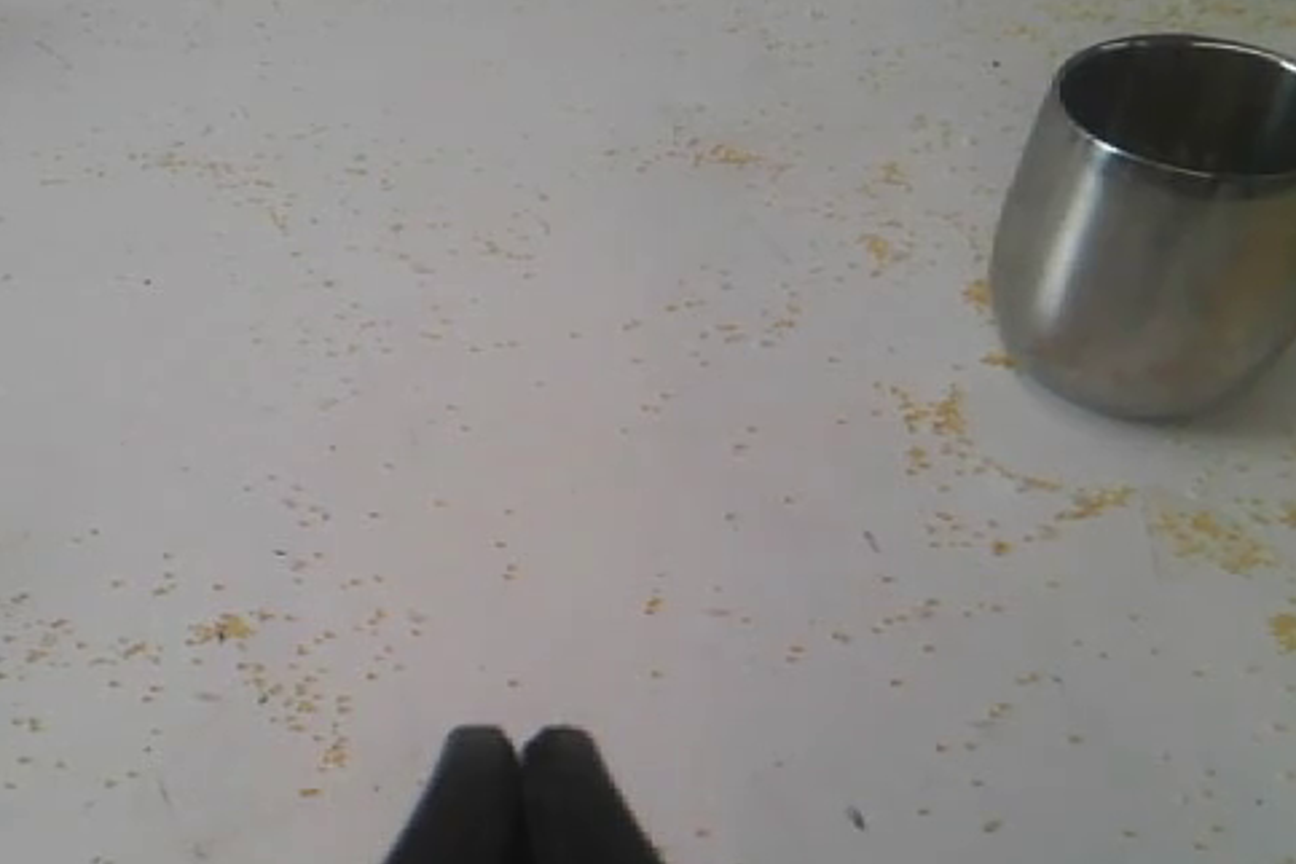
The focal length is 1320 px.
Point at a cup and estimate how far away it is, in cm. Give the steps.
Location: (1179, 197)
Edge pixels: (1102, 412), (1234, 43)
Size in pixels = sqrt((1234 - 1102)^2 + (412 - 43)^2) = 392 px
Actual size ≈ 9.3 cm
Depth = focal length * actual size / size in pixels = 1320 * 9.3 / 392 = 31.3 cm
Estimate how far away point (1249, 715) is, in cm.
27.5
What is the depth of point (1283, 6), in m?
0.501
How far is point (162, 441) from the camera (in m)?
0.359
